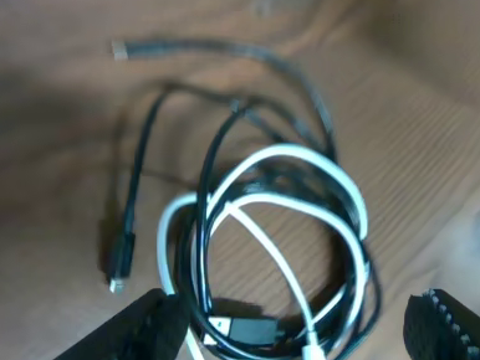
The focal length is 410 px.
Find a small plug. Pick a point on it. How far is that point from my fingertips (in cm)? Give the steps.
Where the fingertips would meet: pixel (294, 313), depth ≈ 9.5 cm
Small plug: pixel (120, 261), depth ≈ 18.5 cm
Forward = object depth - fingertip depth = 18.5 - 9.5 = 9.0 cm
Right of the fingertips ≈ -8.1 cm
Down from the fingertips ≈ 0.8 cm
Total distance = √(forward² + right² + down²) = √(9.0² + (-8.1)² + 0.8²) = 12.1 cm
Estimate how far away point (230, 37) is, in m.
0.25
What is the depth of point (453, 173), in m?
0.33
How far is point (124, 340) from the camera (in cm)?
7.1
